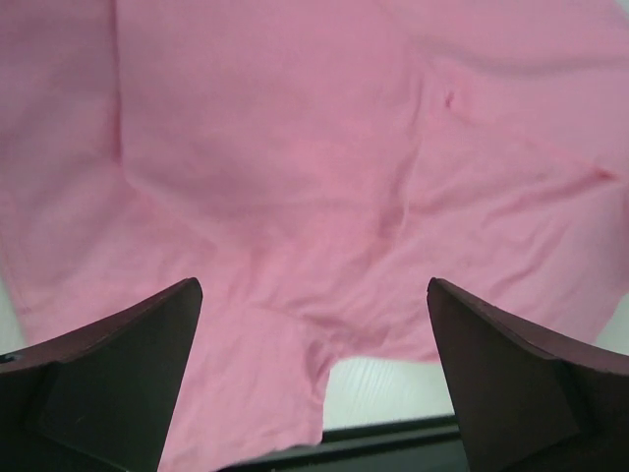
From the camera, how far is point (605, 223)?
1.308ft

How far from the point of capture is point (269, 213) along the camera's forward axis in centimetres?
23.9

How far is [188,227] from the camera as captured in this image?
0.730ft

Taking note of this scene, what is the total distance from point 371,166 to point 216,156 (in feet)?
0.33

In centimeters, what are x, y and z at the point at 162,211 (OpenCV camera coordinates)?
(-8.5, -1.7, 21.3)

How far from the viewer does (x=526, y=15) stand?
0.26 m

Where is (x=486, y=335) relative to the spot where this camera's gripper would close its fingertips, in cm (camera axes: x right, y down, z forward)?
(4.5, 0.7, -5.1)

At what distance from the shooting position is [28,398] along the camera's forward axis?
2.44 inches

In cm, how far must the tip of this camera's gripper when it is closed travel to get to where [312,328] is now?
14.6

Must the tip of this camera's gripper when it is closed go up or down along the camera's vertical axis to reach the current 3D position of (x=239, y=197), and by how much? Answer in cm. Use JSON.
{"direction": "up", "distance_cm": 4.4}

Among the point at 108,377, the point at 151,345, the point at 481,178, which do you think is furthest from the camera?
the point at 481,178

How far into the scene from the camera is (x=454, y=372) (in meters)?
0.12

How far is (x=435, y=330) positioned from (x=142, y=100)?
17.2 cm

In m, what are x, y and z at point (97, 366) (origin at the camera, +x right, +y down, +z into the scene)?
(-0.046, 0.026, 0.081)

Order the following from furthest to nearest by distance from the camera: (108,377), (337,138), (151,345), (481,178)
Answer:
1. (481,178)
2. (337,138)
3. (151,345)
4. (108,377)

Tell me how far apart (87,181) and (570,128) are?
358mm

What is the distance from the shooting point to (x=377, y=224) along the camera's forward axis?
0.902ft

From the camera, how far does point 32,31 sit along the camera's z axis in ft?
0.54

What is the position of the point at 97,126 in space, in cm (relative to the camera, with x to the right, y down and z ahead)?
(-10.6, -5.6, 18.5)

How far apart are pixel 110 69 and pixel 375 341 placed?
261 mm

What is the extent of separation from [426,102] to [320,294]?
0.15 metres

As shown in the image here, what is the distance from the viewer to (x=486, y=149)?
0.29 m

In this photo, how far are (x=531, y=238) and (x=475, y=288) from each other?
7.2cm

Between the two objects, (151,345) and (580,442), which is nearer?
(580,442)

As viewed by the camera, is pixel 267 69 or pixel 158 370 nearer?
pixel 158 370

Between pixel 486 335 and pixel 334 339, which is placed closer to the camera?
pixel 486 335

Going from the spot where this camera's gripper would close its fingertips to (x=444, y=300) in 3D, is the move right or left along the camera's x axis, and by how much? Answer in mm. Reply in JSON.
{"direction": "right", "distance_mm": 45}
